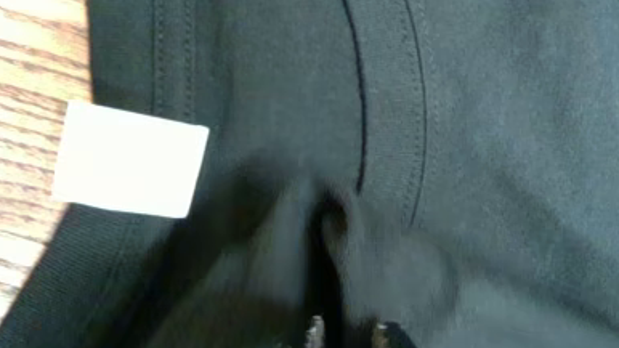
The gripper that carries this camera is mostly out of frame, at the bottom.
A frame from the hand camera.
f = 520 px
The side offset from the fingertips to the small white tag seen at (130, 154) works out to 60 mm left.
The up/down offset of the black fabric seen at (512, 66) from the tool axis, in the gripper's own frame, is 25 mm up.
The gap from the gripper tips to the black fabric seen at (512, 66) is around 110 mm.
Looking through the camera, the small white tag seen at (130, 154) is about 142 mm away.
